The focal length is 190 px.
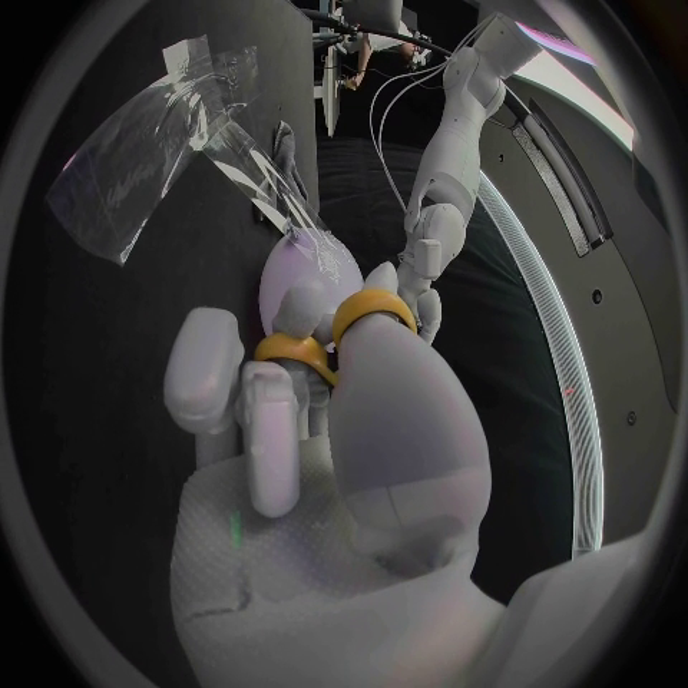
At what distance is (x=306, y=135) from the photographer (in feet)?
1.352

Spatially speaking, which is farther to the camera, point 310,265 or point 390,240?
point 390,240

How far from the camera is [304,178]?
46.3 centimetres

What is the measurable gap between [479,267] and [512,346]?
51.6 cm

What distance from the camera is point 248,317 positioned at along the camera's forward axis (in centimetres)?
23.6

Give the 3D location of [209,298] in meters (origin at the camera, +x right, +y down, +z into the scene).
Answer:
(-0.122, -0.034, 0.158)

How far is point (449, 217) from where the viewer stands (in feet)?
0.706

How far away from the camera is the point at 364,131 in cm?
191.2

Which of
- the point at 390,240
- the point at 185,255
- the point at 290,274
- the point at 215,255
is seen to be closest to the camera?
the point at 185,255

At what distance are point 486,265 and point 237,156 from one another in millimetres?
1645

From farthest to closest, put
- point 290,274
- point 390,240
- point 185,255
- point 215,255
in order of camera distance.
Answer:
point 390,240 → point 290,274 → point 215,255 → point 185,255

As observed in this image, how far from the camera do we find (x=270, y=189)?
156mm

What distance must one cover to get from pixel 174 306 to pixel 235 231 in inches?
4.34

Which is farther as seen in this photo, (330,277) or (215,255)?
(330,277)

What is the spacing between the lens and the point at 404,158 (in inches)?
69.26

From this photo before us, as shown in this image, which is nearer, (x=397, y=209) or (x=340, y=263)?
(x=340, y=263)

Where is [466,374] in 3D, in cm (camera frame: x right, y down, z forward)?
(67.2, 13.1, 88.0)

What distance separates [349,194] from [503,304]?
1.332 m

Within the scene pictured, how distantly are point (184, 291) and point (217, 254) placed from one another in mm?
54

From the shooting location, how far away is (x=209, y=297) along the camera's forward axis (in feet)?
0.520

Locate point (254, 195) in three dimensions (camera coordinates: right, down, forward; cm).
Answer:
(-7.5, -10.7, 14.5)

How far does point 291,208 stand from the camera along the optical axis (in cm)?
17.5

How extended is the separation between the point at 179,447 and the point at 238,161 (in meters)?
0.200
